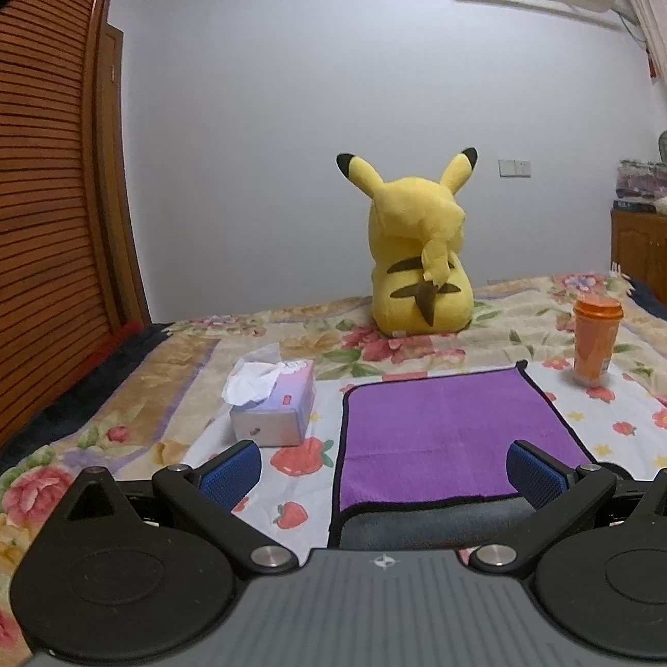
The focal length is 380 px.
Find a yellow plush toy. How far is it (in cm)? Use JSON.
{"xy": [421, 288], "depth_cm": 78.4}
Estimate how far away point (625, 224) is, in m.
1.657
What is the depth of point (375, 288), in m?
0.888
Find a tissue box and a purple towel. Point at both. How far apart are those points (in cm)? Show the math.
Tissue box: pixel (278, 420), depth ≈ 46.0 cm
Purple towel: pixel (424, 440), depth ≈ 46.4 cm
Difference in the image plane ≈ 18.2 cm
Depth difference = 46.4 − 46.0 = 0.4 cm
Straight-line distance = √(difference in the image plane² + depth difference²) = √(18.2² + 0.4²) = 18.2 cm
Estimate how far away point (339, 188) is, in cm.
166.7
